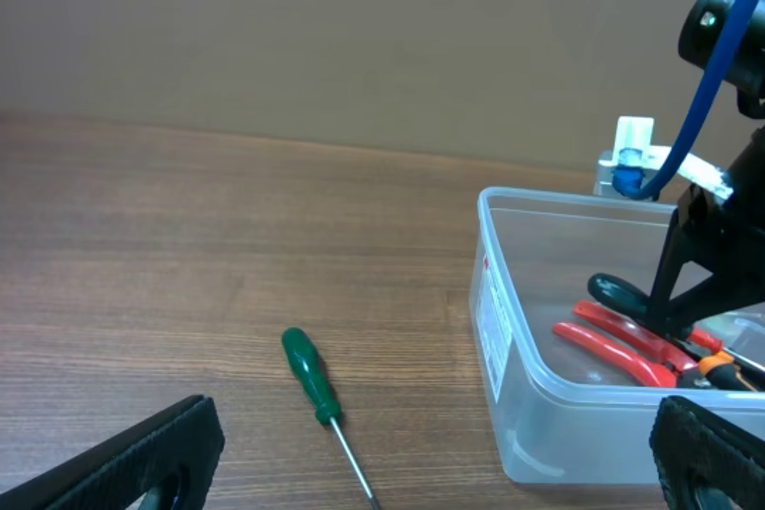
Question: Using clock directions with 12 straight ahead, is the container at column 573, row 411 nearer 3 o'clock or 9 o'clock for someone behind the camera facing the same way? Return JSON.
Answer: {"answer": "3 o'clock"}

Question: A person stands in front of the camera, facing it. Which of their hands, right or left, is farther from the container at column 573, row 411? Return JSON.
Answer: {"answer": "right"}

